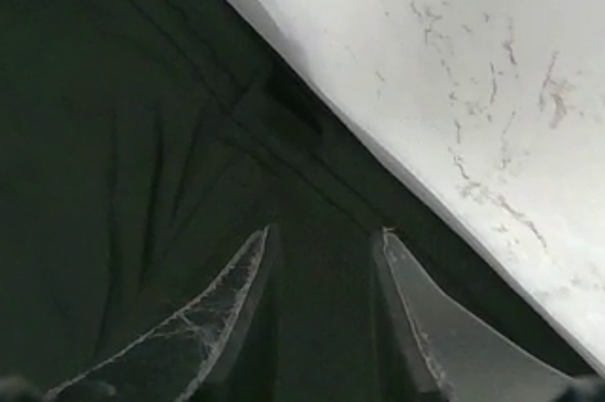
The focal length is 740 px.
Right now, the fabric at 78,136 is 9.8 centimetres from the gripper tips.
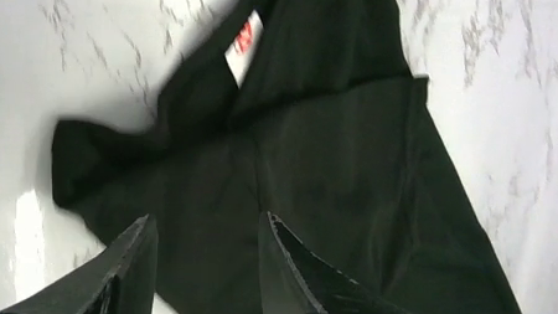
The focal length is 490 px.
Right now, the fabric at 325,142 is 13.8 centimetres from the gripper tips.
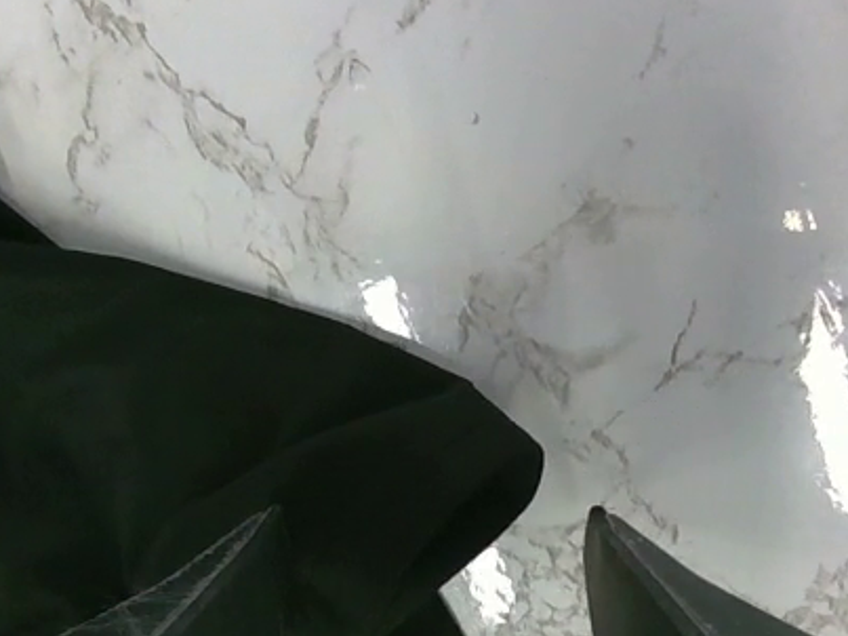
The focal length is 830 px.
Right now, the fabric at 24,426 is 9.2 centimetres from the gripper tips.
